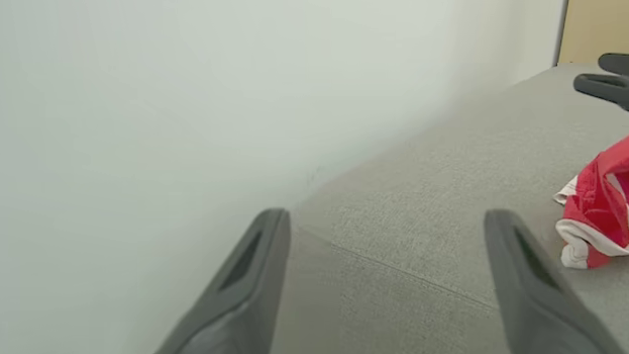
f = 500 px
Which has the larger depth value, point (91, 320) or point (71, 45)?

point (91, 320)

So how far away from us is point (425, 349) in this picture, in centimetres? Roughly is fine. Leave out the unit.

44

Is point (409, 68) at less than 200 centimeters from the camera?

Yes.

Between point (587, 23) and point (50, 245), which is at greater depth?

point (587, 23)

